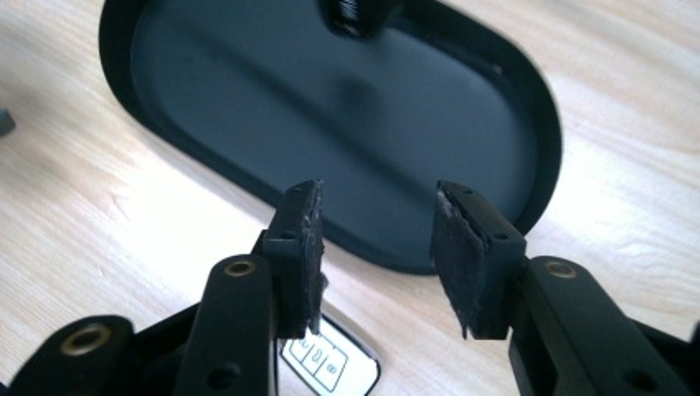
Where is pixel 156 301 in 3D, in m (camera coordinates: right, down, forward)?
(-0.126, 0.068, 0.233)

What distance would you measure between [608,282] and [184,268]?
0.879ft

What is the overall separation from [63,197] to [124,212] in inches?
1.81

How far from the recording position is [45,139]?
250mm

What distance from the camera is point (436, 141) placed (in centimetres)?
23.1

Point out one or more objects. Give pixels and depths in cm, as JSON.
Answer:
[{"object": "key fob", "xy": [331, 363], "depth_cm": 20.8}]

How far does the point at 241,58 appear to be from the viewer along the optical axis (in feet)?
0.803

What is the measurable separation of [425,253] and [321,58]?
0.145 m

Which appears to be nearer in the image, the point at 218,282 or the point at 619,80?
the point at 218,282

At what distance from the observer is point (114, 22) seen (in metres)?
0.235

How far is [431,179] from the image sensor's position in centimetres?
22.9

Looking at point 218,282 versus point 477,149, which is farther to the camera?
point 477,149

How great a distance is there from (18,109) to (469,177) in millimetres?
316

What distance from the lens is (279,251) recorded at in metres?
0.075

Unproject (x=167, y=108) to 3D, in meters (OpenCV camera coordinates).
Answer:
(-0.125, -0.062, 0.245)

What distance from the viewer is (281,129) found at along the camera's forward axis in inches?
9.39

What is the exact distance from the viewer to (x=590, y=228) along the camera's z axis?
223 mm

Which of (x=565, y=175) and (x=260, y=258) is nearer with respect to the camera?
(x=260, y=258)
